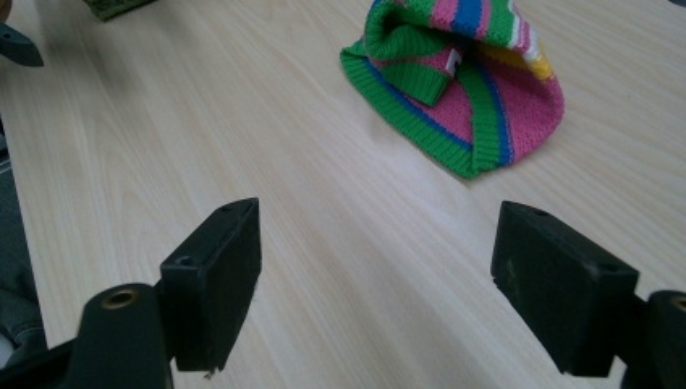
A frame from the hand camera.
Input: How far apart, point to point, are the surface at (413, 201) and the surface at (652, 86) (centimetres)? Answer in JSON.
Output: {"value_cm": 18.6}
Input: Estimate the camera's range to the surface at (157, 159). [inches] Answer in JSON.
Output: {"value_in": 10.1}
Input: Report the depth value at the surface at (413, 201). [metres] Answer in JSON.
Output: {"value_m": 0.217}
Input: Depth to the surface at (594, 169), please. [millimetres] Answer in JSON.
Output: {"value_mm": 214}
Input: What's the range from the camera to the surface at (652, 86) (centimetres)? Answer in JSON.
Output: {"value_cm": 23.8}
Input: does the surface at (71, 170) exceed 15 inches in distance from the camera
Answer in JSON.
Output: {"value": false}
